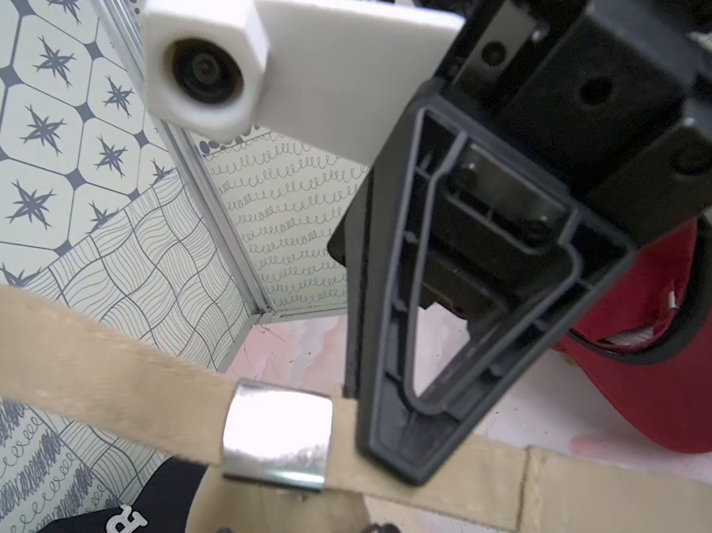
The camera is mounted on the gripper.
Tell me how wide the shiny metal buckle is. Report lengths in millimeters.
21
distance camera the shiny metal buckle
Report lengths in millimeters.
83
